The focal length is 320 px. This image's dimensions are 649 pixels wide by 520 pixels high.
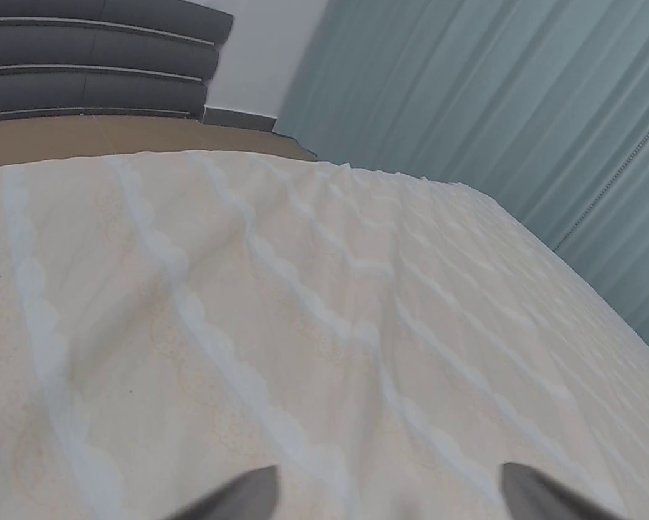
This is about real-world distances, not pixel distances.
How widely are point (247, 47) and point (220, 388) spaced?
73.08 inches

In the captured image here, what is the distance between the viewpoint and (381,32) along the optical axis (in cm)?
144.8

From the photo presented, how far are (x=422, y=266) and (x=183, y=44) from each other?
1.636 metres

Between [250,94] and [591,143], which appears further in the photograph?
[250,94]

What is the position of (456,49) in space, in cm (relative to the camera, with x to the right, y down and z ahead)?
(52.8, -94.1, 123.0)

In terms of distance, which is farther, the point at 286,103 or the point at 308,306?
the point at 286,103

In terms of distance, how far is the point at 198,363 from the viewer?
0.144 meters

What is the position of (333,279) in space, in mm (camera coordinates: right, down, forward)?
(7, 14, 237)

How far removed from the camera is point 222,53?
1.501m

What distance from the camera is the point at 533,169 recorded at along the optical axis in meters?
1.106

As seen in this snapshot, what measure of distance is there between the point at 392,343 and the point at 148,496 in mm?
161

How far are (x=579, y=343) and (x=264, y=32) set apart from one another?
1.881 m

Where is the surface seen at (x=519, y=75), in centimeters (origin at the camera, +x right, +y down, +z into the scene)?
(73.9, -77.3, 107.8)

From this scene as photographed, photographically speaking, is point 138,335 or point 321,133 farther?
point 321,133

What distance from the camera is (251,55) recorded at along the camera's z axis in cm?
159.2

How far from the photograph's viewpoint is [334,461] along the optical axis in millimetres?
124

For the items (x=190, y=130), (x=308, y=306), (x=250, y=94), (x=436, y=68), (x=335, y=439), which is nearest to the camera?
(x=335, y=439)

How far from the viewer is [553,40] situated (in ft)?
3.145

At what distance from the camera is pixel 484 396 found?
0.197 metres

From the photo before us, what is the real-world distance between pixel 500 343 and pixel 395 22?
168.0 centimetres

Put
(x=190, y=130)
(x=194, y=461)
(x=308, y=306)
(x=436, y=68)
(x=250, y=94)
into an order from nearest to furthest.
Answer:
1. (x=194, y=461)
2. (x=308, y=306)
3. (x=436, y=68)
4. (x=190, y=130)
5. (x=250, y=94)

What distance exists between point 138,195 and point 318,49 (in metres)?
1.887

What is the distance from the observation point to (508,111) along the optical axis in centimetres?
113.8
